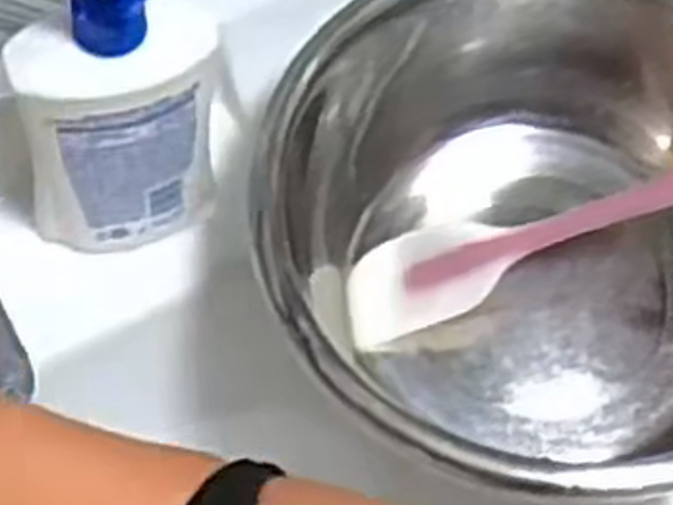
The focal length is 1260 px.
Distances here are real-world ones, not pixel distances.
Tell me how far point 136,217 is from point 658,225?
0.268 metres

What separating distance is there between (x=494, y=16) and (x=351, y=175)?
0.332 feet

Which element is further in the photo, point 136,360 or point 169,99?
point 136,360

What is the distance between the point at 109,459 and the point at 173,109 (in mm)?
215

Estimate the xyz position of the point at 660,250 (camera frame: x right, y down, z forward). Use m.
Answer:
(0.168, -0.001, 0.650)

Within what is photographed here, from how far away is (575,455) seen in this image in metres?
0.600

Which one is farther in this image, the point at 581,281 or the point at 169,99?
the point at 581,281

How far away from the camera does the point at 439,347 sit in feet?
2.078

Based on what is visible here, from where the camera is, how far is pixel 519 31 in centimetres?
54.3

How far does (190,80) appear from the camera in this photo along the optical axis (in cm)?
54.8

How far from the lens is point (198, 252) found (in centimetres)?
64.7

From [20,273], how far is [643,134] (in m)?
0.305

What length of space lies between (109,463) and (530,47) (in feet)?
0.898

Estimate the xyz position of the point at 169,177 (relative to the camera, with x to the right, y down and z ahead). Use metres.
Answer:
(-0.079, -0.036, 0.599)

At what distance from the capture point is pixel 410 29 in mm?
545

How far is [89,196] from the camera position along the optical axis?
0.585 metres

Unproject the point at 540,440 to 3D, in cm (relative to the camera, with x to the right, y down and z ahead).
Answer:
(9.8, 9.0, 60.7)

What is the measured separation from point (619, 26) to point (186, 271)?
25.1 cm

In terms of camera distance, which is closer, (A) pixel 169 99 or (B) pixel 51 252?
(A) pixel 169 99

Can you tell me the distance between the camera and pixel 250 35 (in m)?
0.672

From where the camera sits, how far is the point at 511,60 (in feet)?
1.812
